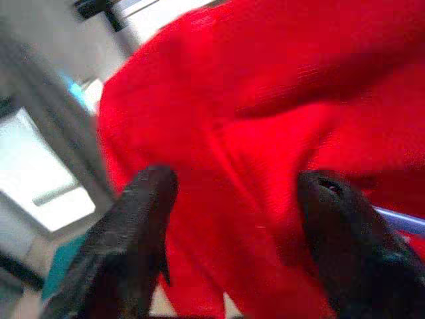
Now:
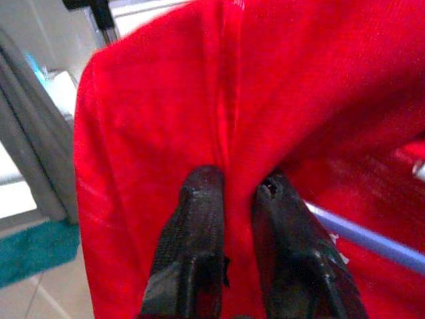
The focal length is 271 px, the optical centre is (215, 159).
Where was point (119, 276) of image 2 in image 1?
hidden
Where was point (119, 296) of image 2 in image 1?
hidden
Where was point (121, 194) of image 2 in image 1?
hidden
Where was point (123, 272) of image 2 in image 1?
hidden
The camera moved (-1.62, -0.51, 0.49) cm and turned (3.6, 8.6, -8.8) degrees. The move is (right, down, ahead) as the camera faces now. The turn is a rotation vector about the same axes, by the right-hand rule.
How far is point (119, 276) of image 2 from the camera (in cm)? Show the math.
In image 1: hidden, so can't triangulate
Depth by eye ≈ 13.0 cm
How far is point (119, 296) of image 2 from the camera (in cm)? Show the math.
In image 1: hidden, so can't triangulate
Depth by eye ≈ 13.3 cm
